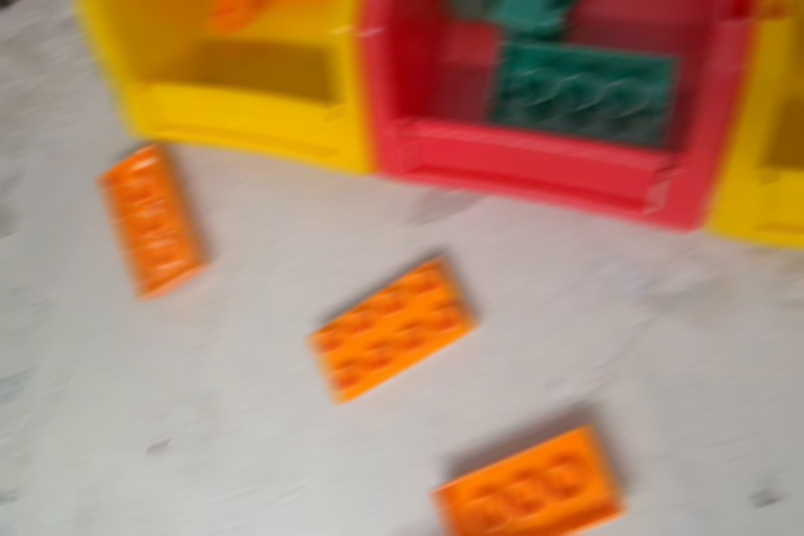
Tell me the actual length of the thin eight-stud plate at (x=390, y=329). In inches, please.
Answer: Approx. 2.5 inches
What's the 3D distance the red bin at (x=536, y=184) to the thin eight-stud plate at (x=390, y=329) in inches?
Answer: Approx. 3.3 inches
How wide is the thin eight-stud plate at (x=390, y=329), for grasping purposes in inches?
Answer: Approx. 1.3 inches
